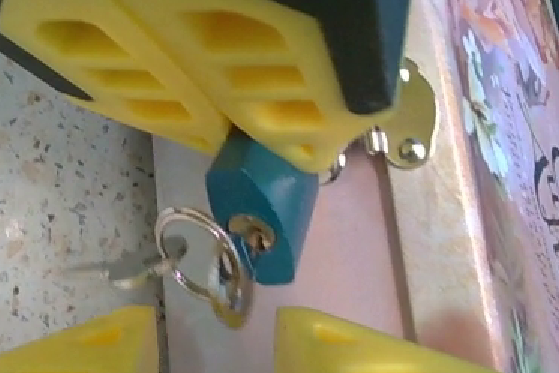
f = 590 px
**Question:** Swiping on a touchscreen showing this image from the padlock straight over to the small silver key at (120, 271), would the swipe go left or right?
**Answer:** left

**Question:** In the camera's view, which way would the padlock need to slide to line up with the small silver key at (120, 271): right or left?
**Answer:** left

